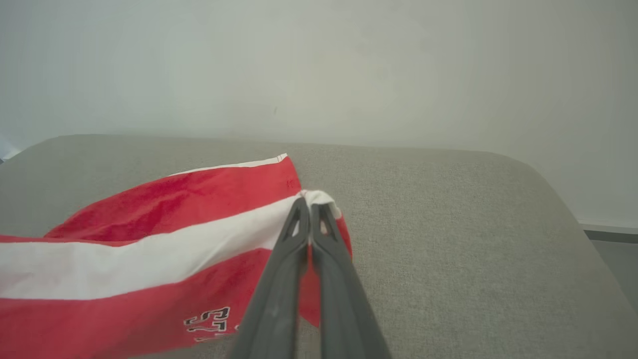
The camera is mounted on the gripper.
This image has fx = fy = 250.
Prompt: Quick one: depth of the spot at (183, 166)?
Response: 17.1 inches

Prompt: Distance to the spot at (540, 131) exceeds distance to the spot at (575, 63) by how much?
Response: 3.1 inches

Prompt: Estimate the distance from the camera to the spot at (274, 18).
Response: 17.3 inches

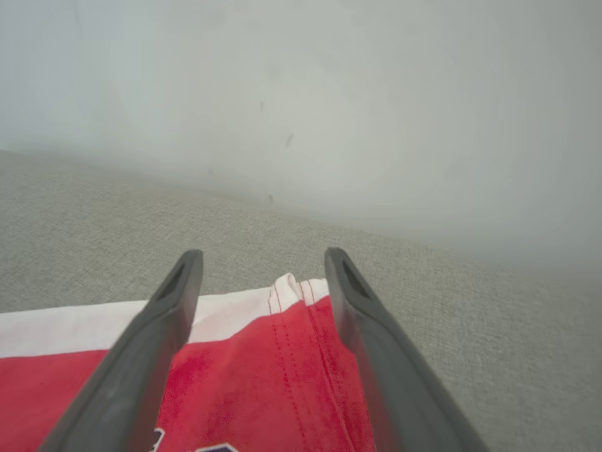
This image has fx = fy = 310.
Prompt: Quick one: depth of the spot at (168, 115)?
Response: 16.0 inches

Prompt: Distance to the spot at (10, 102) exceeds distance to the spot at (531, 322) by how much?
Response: 11.9 inches

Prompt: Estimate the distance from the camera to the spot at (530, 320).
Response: 7.5 inches

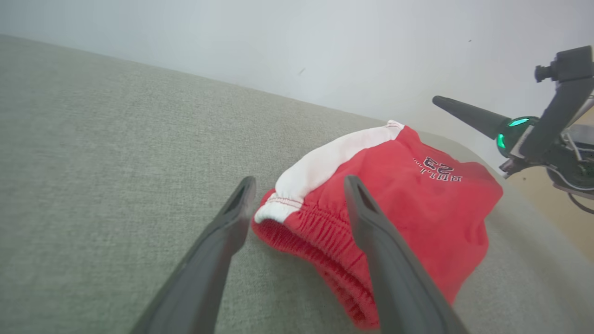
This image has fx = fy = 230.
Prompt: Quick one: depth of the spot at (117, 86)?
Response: 7.7 inches

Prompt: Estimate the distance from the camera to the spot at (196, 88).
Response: 9.7 inches

